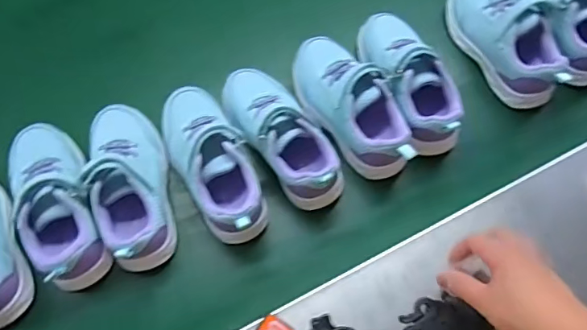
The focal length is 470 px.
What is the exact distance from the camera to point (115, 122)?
1.743 ft

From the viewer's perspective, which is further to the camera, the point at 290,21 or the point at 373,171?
the point at 290,21

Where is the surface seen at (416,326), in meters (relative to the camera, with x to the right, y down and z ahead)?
(0.113, 0.148, 0.434)

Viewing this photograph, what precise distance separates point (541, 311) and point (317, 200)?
0.838 ft

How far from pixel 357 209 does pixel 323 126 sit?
10.7cm

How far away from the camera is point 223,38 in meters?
1.030

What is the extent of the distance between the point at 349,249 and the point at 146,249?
235mm

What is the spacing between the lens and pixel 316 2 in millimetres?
1032

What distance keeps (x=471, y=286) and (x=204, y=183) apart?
0.879 ft

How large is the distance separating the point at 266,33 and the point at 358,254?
64.0 centimetres

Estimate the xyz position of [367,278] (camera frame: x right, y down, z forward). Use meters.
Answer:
(0.074, 0.115, 0.476)

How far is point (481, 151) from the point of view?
561mm

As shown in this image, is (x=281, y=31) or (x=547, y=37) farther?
(x=281, y=31)

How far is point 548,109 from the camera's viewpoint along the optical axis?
1.978ft

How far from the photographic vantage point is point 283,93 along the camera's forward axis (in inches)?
21.59

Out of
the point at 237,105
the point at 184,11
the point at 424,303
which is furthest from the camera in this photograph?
the point at 184,11

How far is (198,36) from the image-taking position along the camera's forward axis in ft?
3.310

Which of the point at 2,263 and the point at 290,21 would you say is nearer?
the point at 2,263

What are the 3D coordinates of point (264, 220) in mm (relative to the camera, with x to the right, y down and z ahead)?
(-32, 60, 517)

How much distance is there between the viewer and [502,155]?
1.818 ft

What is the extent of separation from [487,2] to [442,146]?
0.654ft

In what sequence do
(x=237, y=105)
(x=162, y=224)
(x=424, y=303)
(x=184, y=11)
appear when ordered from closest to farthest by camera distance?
1. (x=424, y=303)
2. (x=162, y=224)
3. (x=237, y=105)
4. (x=184, y=11)

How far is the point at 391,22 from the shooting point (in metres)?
0.592
